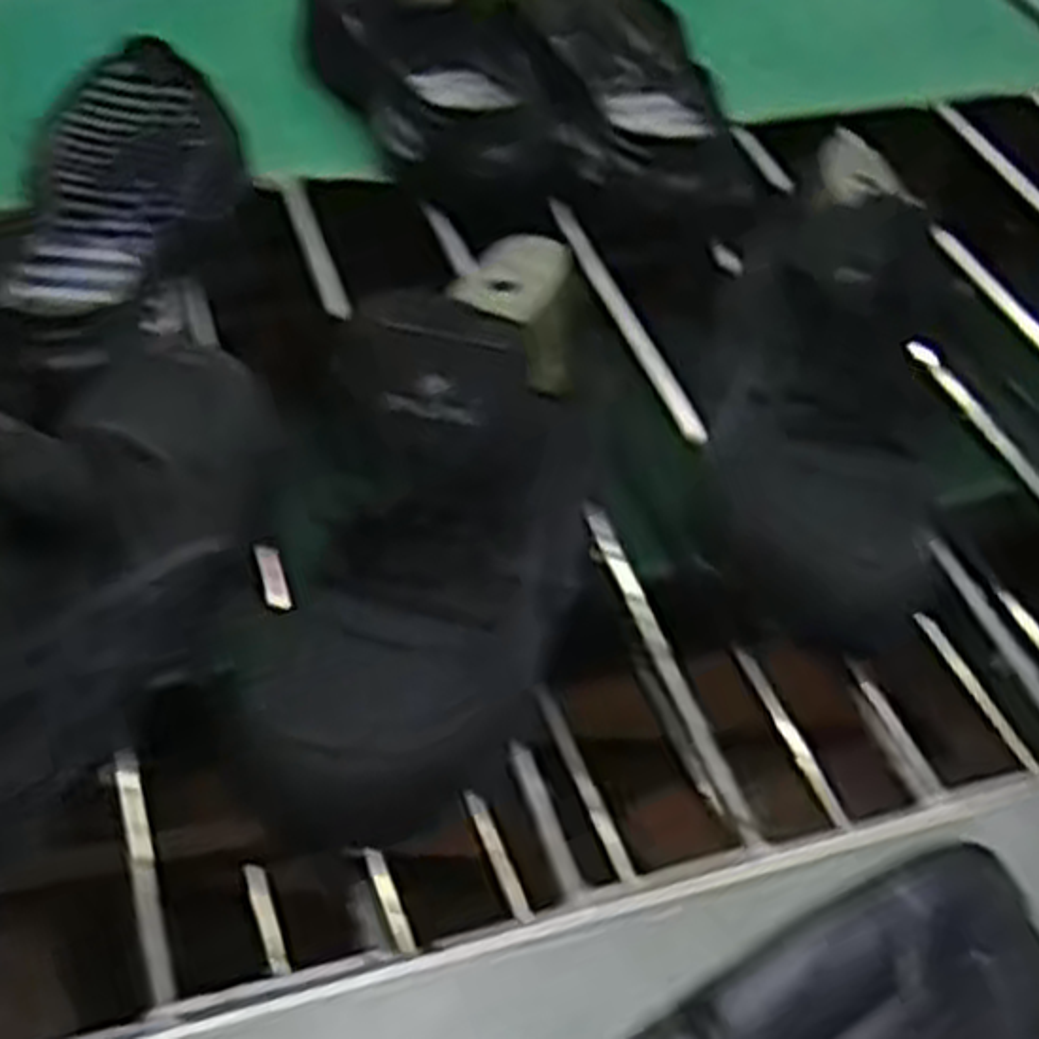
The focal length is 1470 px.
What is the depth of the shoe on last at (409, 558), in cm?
53.8
